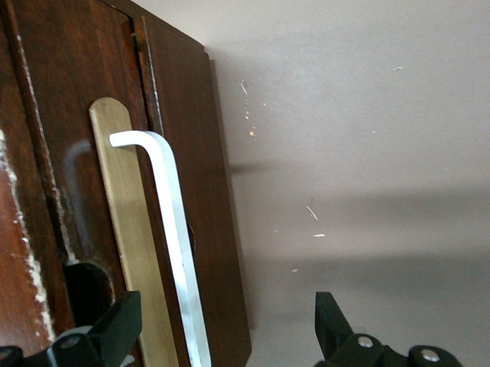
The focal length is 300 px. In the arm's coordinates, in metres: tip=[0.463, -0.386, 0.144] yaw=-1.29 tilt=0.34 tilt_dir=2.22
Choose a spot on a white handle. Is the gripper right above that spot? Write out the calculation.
White handle: pixel (161, 153)
Where the gripper would land: (283, 217)
Offset right in the picture ≈ -0.034 m
Offset up in the picture ≈ 0.081 m
Picture right, in the arm's axes = (cos(yaw), sin(yaw)) = (cos(-1.29), sin(-1.29)) = (0.277, -0.961)
Picture up, in the arm's axes = (-sin(yaw), cos(yaw)) = (0.961, 0.277)
Move = offset right · picture right + offset up · picture up = -0.034 · (0.277, -0.961) + 0.081 · (0.961, 0.277) = (0.068, 0.055) m
Target = tip + move = (0.463, -0.386) + (0.068, 0.055) = (0.531, -0.331) m
Length of the move = √(0.068² + 0.055²) = 0.087 m
Lined up (within 0.02 m)? 0.087 ≥ 0.02, so no
